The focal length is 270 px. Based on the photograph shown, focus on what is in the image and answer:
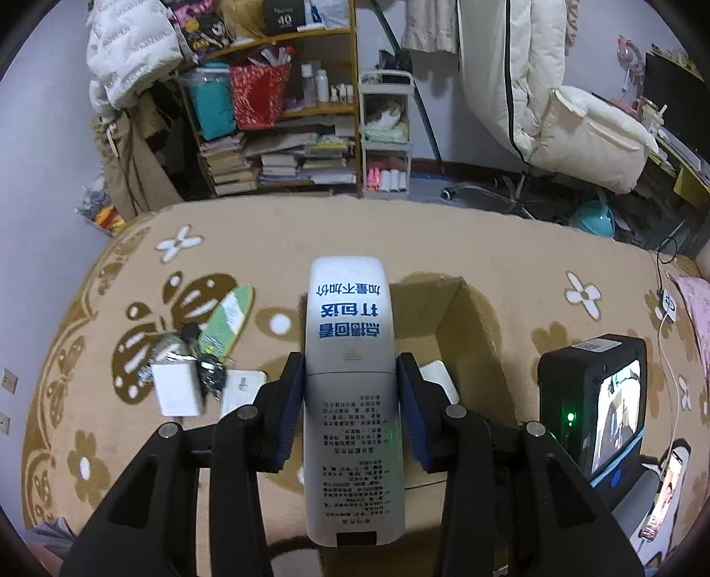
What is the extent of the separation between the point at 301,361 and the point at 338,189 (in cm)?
114.1

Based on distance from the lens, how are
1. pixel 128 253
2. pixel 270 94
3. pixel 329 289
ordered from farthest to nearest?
1. pixel 270 94
2. pixel 128 253
3. pixel 329 289

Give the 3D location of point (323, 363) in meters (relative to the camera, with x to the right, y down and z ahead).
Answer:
(-0.011, 0.030, 0.109)

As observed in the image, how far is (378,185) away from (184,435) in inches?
45.81

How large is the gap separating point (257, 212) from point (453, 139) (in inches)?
44.68

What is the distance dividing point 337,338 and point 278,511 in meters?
0.235

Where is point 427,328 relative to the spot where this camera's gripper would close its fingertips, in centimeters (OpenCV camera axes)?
(8.5, 0.8, 16.4)

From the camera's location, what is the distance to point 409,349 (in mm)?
302

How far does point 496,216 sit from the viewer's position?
45.8 centimetres

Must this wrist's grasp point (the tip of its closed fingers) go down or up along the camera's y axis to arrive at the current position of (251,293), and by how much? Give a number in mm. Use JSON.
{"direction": "up", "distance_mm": 31}

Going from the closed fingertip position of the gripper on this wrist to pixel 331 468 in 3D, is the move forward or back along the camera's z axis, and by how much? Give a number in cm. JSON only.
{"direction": "back", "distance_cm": 4.0}

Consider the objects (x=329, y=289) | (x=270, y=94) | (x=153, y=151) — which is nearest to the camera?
(x=329, y=289)

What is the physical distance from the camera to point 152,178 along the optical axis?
35.62 inches

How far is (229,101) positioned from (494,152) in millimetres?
1250

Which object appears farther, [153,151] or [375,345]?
[153,151]

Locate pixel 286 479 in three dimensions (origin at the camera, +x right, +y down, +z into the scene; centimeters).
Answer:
(-6.6, 19.4, 22.6)

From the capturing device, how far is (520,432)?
6.6 cm

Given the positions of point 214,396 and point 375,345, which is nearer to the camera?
point 375,345

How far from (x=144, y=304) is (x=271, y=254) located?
0.231 metres

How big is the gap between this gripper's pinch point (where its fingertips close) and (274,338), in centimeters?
21.3

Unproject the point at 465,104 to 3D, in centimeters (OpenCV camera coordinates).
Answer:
(53.5, -86.9, 98.1)

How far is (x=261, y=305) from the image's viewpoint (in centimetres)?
34.8

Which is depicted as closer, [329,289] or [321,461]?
[321,461]

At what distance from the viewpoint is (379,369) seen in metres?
0.108

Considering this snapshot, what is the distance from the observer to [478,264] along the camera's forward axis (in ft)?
1.239

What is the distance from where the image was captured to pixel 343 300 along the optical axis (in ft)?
0.385

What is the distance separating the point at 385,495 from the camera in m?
0.086
